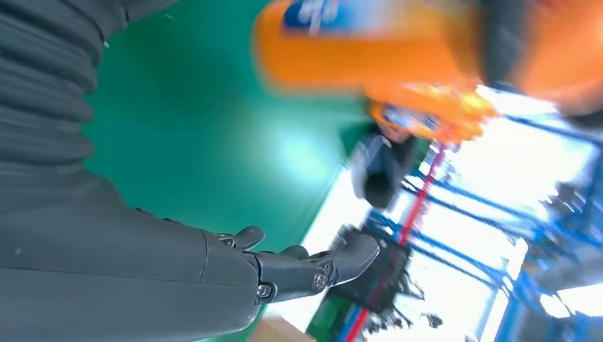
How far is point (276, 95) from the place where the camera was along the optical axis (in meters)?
0.450

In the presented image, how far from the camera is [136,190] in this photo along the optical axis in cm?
31.1

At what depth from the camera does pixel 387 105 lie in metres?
0.759

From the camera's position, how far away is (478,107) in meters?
0.598

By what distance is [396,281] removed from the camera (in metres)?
1.767

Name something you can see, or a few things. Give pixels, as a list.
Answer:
- blurred orange bottle (370, 50)

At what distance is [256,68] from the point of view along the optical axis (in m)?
0.394

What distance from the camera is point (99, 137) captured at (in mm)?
262
